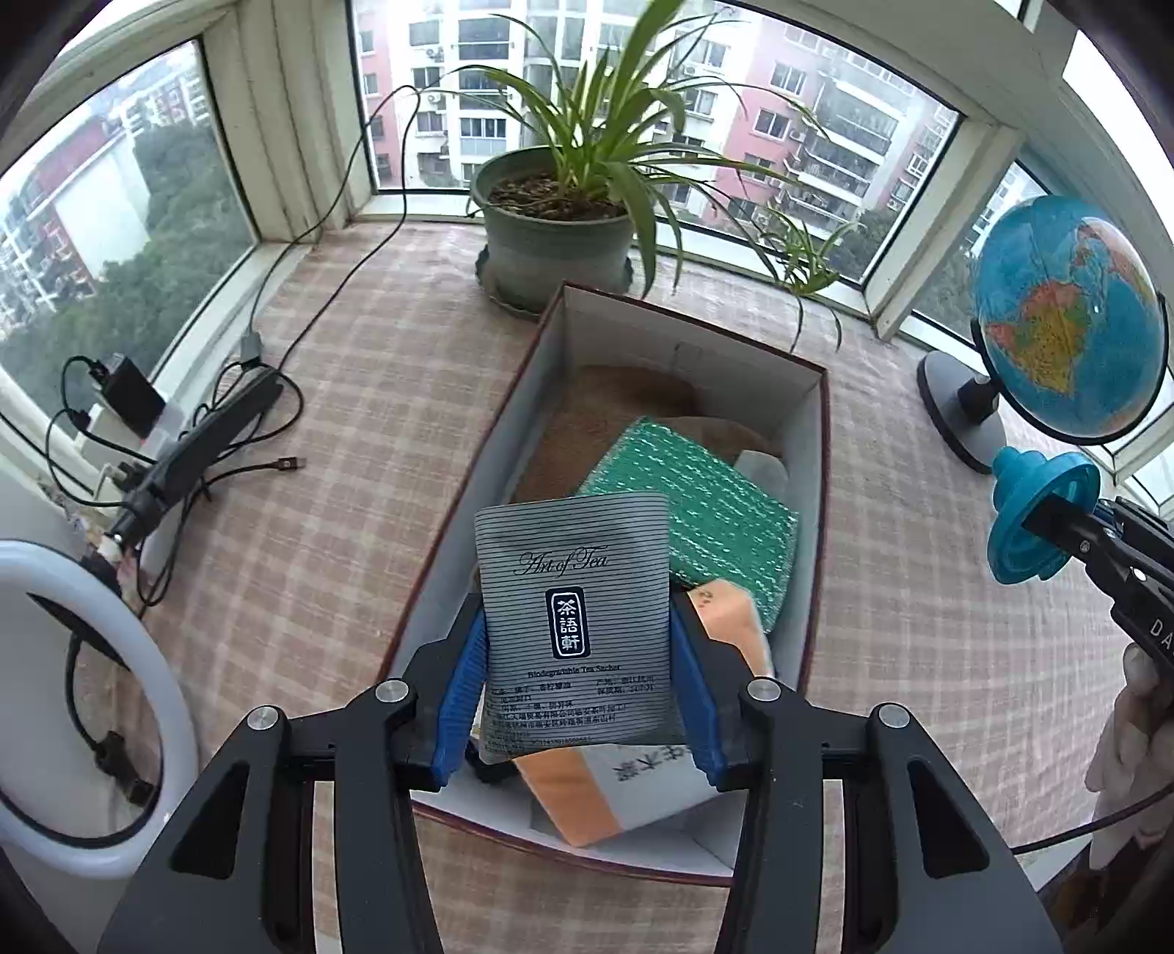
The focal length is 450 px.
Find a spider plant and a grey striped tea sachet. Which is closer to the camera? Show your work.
Spider plant: pixel (596, 127), depth ≈ 26.8 cm
Grey striped tea sachet: pixel (577, 571), depth ≈ 10.6 cm
Compare the depths: 10.6 < 26.8
Closer: grey striped tea sachet
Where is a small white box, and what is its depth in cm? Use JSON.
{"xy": [756, 385], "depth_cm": 29.7}
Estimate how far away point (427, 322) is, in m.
0.378
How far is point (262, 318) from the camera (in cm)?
37.0
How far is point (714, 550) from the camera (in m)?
0.216
